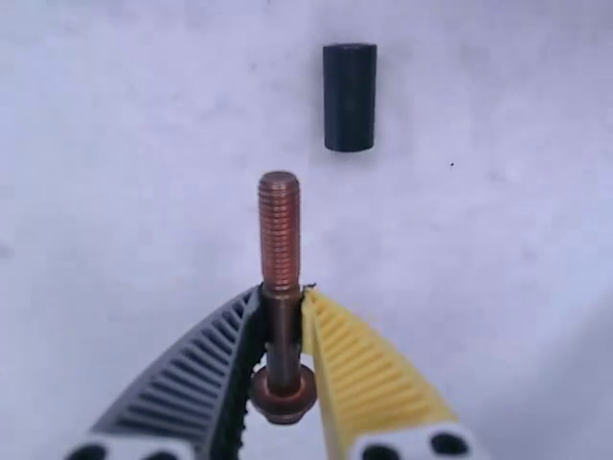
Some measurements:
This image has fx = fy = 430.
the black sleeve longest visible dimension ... 0.035 m
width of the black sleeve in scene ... 0.018 m
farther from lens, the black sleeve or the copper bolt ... the black sleeve
